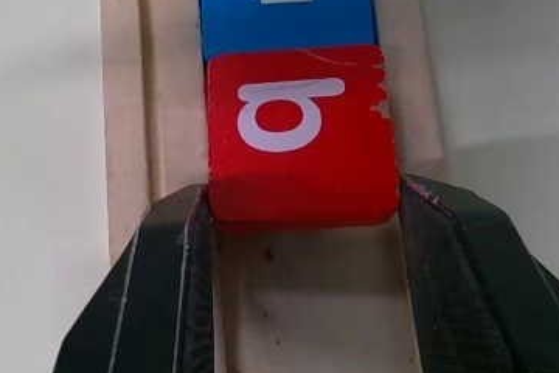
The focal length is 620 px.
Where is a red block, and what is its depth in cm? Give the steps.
Position in the image: (298, 125)
Opposite edges: (210, 145), (391, 133)
Apparent span = √((391 - 210)² + (145 - 133)²) = 181 px
Actual span ≈ 2.9 cm
Distance from the camera = focal length × actual span / apparent span = 620 × 2.9 / 181 = 9.9 cm
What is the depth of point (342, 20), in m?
0.118
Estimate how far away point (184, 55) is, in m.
0.122
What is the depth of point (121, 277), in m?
0.071
